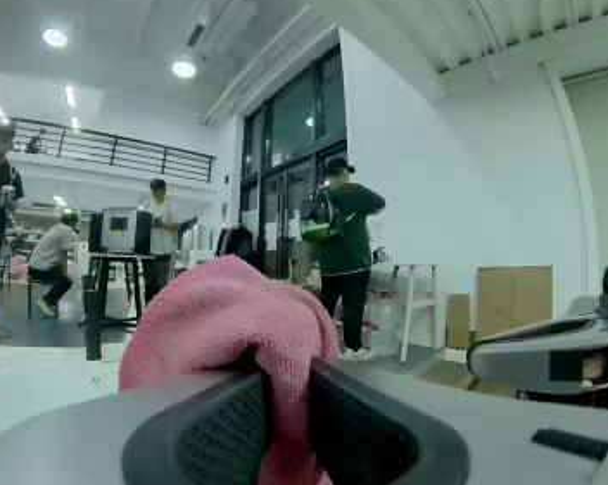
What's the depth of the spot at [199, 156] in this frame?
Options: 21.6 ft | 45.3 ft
21.6 ft
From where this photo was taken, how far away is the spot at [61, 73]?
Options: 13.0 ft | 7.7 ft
13.0 ft
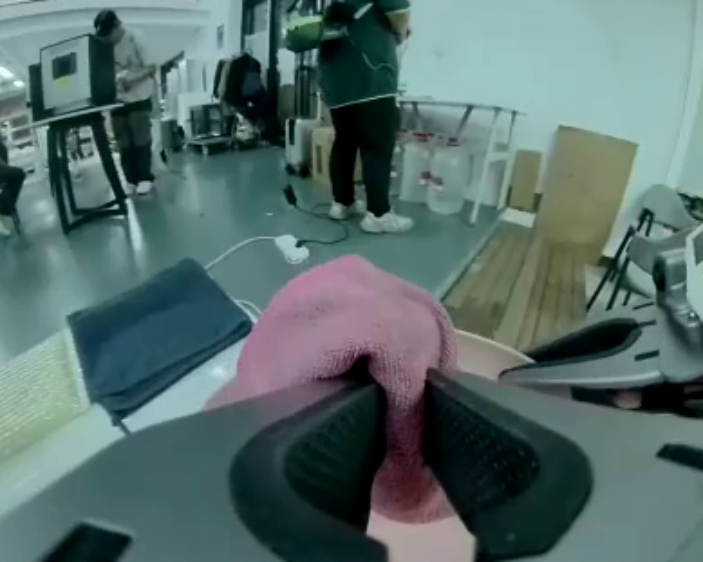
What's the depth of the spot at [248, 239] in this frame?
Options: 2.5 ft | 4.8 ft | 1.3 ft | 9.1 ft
4.8 ft
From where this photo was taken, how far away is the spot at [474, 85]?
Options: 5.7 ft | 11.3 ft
5.7 ft
